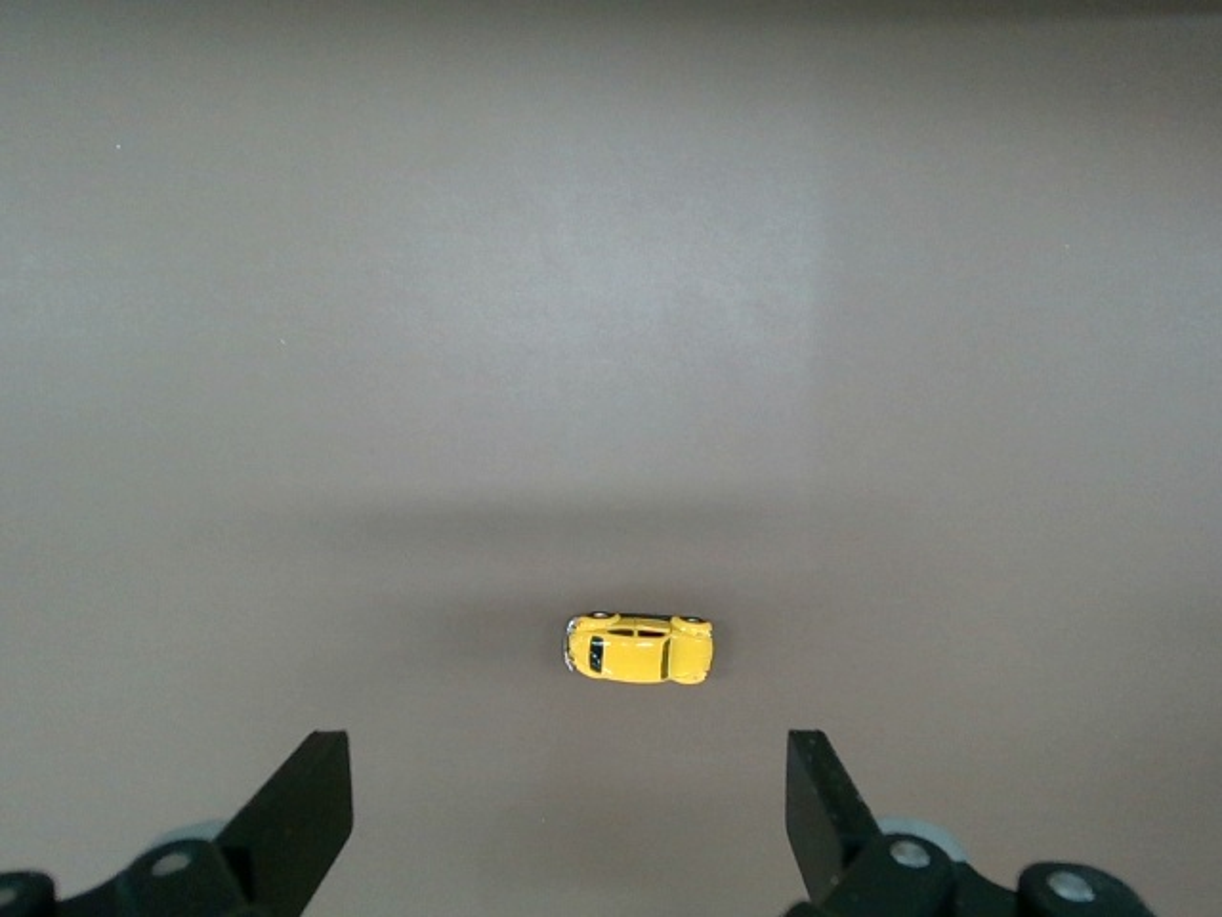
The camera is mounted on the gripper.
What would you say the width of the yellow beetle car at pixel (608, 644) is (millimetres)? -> 47 millimetres
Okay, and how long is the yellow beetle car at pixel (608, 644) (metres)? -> 0.108 metres
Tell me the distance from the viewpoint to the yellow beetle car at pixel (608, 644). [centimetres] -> 52.7 centimetres
